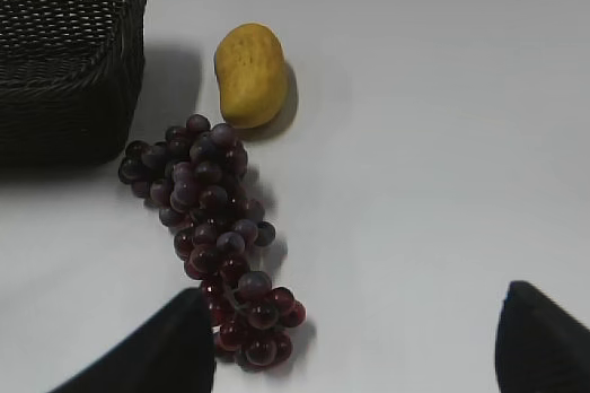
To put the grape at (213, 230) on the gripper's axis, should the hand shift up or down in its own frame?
down
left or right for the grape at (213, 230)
left
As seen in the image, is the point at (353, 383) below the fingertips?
yes
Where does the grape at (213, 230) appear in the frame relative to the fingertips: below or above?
above
